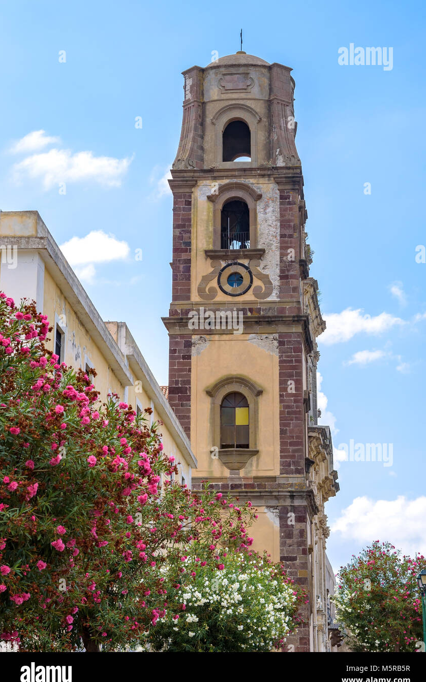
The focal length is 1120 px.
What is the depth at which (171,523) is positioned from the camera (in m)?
18.7

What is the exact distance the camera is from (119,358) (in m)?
25.9

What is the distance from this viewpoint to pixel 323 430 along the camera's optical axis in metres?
48.6

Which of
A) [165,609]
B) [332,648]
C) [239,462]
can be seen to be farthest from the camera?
[332,648]

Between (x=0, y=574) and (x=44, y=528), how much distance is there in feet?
2.37

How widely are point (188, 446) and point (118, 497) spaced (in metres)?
26.2

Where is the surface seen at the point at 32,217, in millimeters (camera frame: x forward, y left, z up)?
(19592, 3164, 2172)

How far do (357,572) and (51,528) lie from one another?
109 ft

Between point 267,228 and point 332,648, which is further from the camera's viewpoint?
point 332,648

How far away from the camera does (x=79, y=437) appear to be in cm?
1272

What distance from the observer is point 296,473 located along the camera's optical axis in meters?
41.1

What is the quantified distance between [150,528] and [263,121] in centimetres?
2843

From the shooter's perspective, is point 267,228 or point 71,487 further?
point 267,228

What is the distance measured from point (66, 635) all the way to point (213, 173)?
30447 millimetres

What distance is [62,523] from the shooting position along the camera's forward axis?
1254cm

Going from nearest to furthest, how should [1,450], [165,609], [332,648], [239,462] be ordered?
[1,450], [165,609], [239,462], [332,648]

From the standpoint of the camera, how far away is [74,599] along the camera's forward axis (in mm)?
13672

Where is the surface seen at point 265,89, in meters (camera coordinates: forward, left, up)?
(45.69, -2.13, 10.30)

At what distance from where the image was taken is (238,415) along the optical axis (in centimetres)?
4218

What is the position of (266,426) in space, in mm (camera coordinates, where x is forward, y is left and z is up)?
(41735, -2003, -3189)

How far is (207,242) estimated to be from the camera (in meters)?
43.6

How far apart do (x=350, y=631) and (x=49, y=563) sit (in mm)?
32618

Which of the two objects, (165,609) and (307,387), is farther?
(307,387)
